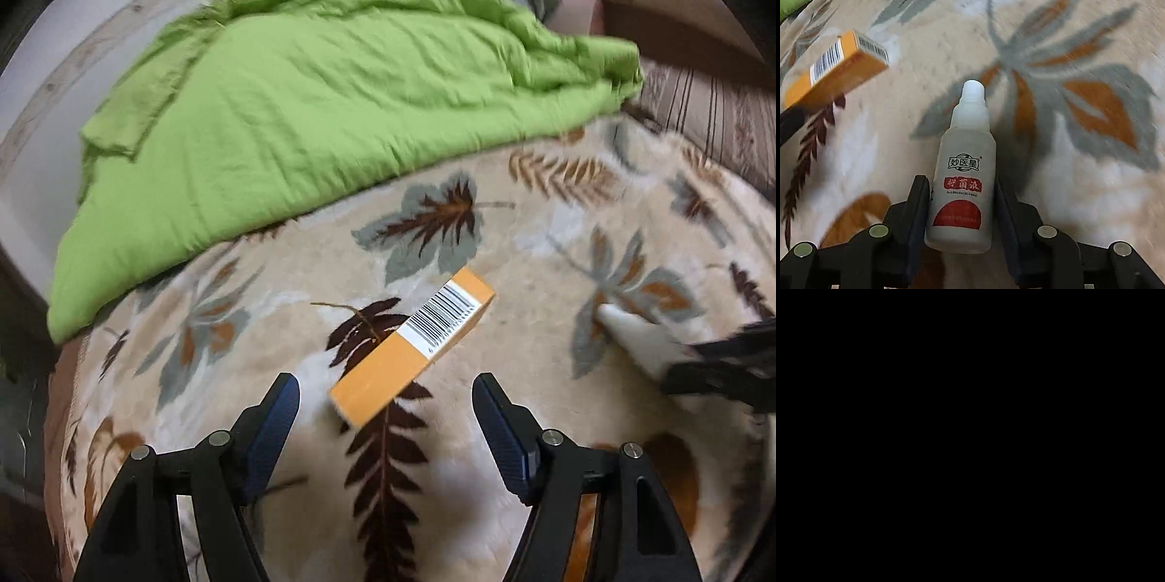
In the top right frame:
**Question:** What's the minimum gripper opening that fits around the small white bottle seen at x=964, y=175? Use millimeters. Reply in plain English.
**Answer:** To grasp the small white bottle seen at x=964, y=175, the gripper must open about 27mm.

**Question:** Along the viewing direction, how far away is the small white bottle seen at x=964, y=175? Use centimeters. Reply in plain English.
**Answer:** In camera coordinates, the small white bottle seen at x=964, y=175 has a depth of 10.4cm.

